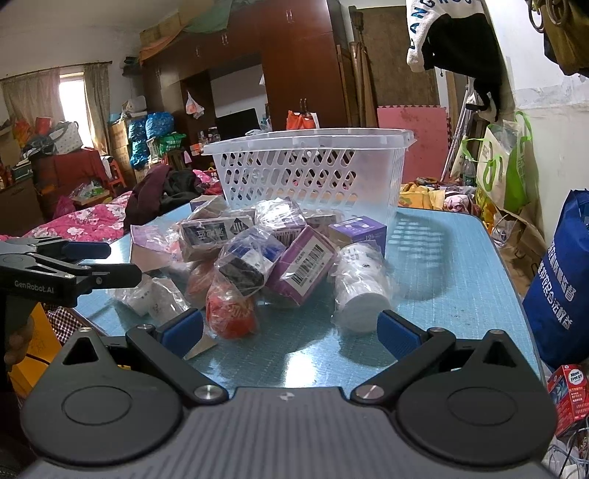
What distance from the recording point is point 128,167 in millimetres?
3067

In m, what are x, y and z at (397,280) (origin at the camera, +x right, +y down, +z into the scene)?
(0.099, 0.032, 0.245)

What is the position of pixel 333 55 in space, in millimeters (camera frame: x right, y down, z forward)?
(368, -1688, 1995)

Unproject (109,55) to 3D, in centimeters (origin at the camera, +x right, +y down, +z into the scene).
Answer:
(-259.9, -271.9, 253.0)

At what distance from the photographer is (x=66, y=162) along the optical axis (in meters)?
2.10

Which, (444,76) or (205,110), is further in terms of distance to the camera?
(205,110)

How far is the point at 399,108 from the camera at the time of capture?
2334 millimetres

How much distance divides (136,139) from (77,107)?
1.08 meters

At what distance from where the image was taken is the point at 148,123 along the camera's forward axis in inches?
108.47

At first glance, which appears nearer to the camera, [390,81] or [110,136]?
[390,81]

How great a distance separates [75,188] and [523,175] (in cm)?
355.8

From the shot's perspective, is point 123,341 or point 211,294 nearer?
point 123,341

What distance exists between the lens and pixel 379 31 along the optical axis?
6.869 feet

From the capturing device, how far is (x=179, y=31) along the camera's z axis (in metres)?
2.38

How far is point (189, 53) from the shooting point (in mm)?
2495

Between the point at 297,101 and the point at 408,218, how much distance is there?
2361 millimetres

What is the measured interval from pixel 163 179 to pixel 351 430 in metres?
1.52

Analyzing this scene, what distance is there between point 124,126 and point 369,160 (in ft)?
12.17

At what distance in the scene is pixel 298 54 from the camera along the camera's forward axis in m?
2.10

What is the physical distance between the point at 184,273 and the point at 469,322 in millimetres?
256

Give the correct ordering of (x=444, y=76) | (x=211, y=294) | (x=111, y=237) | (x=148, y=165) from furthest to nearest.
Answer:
1. (x=148, y=165)
2. (x=444, y=76)
3. (x=111, y=237)
4. (x=211, y=294)

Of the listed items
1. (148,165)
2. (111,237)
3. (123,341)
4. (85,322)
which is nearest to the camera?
(123,341)

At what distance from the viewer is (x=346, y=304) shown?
0.564 feet
